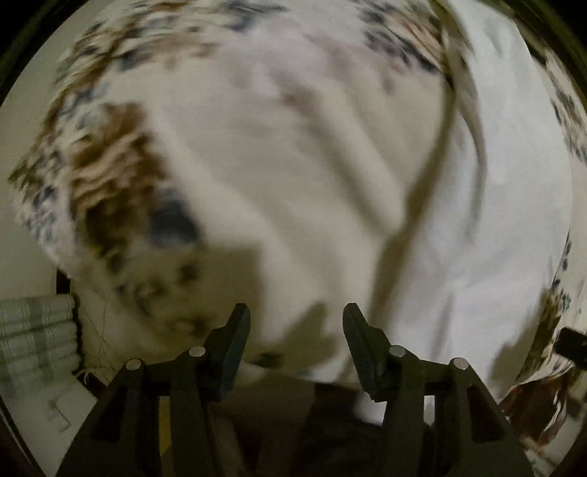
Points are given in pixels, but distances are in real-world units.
### How far would I have to move to get from the point at column 269, row 411 to the point at column 347, row 101 in a straight line?
0.190 m.

### I need to know if the point at column 347, row 101 is closer than 0.24 m to the camera. Reply YES or NO.
YES.

### Distance of the point at column 409, row 331 relative to the point at column 396, row 302?
0.020 m.

